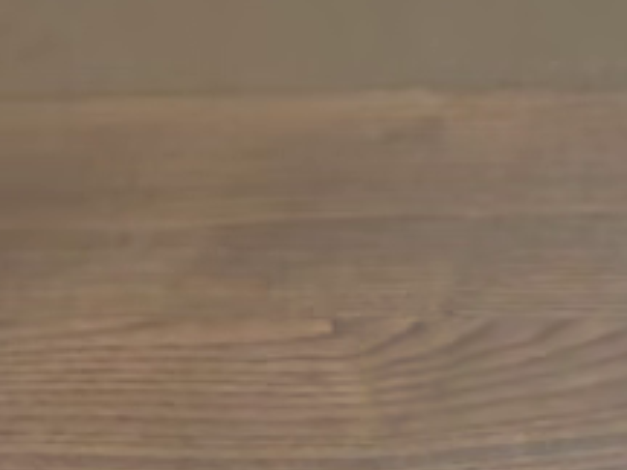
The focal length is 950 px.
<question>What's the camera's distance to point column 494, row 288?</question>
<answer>41.8 cm</answer>
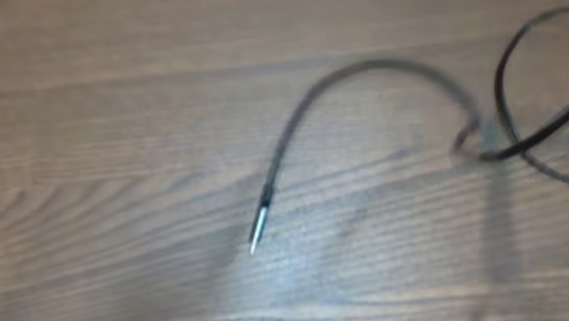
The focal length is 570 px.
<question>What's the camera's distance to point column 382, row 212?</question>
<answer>47.7 cm</answer>
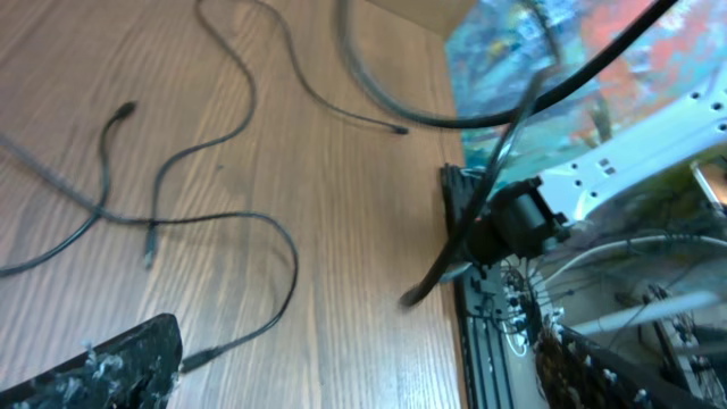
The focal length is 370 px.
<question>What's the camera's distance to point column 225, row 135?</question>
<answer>47.2 cm</answer>
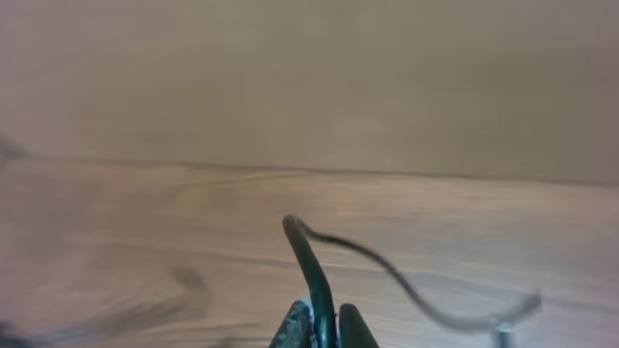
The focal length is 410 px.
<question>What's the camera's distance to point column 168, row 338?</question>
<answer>59.2 cm</answer>
